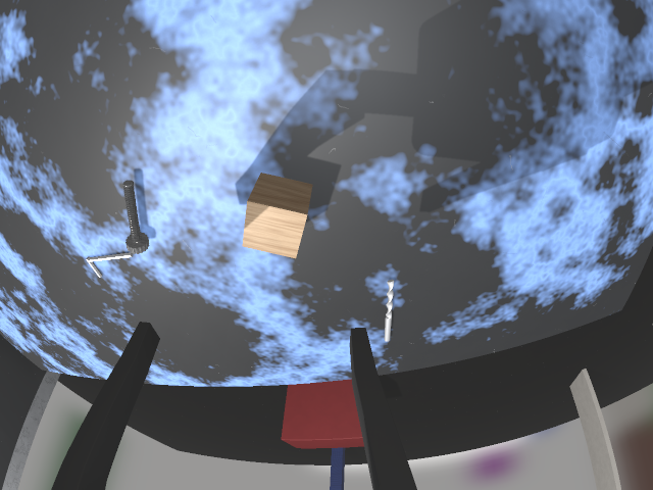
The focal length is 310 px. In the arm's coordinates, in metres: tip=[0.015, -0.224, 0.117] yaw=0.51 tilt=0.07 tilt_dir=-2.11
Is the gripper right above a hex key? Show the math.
Hex key: pixel (105, 258)
Spot straight below the gripper: (272, 236)
Offset right in the picture ≈ -0.124 m
Offset up in the picture ≈ -0.019 m
Picture right, in the arm's axes = (cos(yaw), sin(yaw)) = (cos(0.51), sin(0.51)) = (0.873, 0.488)
Picture up, in the arm's axes = (-sin(yaw), cos(yaw)) = (-0.488, 0.873)
Move = offset right × picture right + offset up × picture up = -0.124 × (0.873, 0.488) + (-0.019) × (-0.488, 0.873) = (-0.099, -0.077) m
New position = tip + move = (0.015, -0.224) + (-0.099, -0.077) = (-0.084, -0.301) m
Distance to move = √((-0.099)² + (-0.077)²) = 0.125 m
Lined up (within 0.02 m)? 0.125 ≥ 0.02, so no
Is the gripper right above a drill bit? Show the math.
Drill bit: pixel (389, 311)
Spot straight below the gripper: (272, 236)
Offset right in the picture ≈ 0.068 m
Offset up in the picture ≈ -0.055 m
Picture right, in the arm's axes = (cos(yaw), sin(yaw)) = (cos(0.51), sin(0.51)) = (0.873, 0.488)
Picture up, in the arm's axes = (-sin(yaw), cos(yaw)) = (-0.488, 0.873)
Move = offset right × picture right + offset up × picture up = 0.068 × (0.873, 0.488) + (-0.055) × (-0.488, 0.873) = (0.086, -0.015) m
New position = tip + move = (0.015, -0.224) + (0.086, -0.015) = (0.101, -0.239) m
Distance to move = √(0.086² + (-0.015)²) = 0.087 m
Lined up (within 0.02 m)? 0.087 ≥ 0.02, so no
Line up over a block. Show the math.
Block: pixel (277, 214)
Spot straight below the gripper: (272, 236)
Offset right in the picture ≈ 0.010 m
Offset up in the picture ≈ 0.031 m
Picture right, in the arm's axes = (cos(yaw), sin(yaw)) = (cos(0.51), sin(0.51)) = (0.873, 0.488)
Picture up, in the arm's axes = (-sin(yaw), cos(yaw)) = (-0.488, 0.873)
Move = offset right × picture right + offset up × picture up = 0.010 × (0.873, 0.488) + 0.031 × (-0.488, 0.873) = (-0.006, 0.032) m
New position = tip + move = (0.015, -0.224) + (-0.006, 0.032) = (0.009, -0.192) m
Distance to move = √((-0.006)² + 0.032²) = 0.033 m
Lined up to begin with (within 0.02 m)? 0.033 ≥ 0.02, so no
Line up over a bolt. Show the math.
Bolt: pixel (137, 238)
Spot straight below the gripper: (272, 236)
Offset right in the picture ≈ -0.079 m
Offset up in the picture ≈ 0.005 m
Picture right, in the arm's axes = (cos(yaw), sin(yaw)) = (cos(0.51), sin(0.51)) = (0.873, 0.488)
Picture up, in the arm's axes = (-sin(yaw), cos(yaw)) = (-0.488, 0.873)
Move = offset right × picture right + offset up × picture up = -0.079 × (0.873, 0.488) + 0.005 × (-0.488, 0.873) = (-0.071, -0.034) m
New position = tip + move = (0.015, -0.224) + (-0.071, -0.034) = (-0.056, -0.258) m
Distance to move = √((-0.071)² + (-0.034)²) = 0.079 m
Lined up to begin with (within 0.02 m)? 0.079 ≥ 0.02, so no
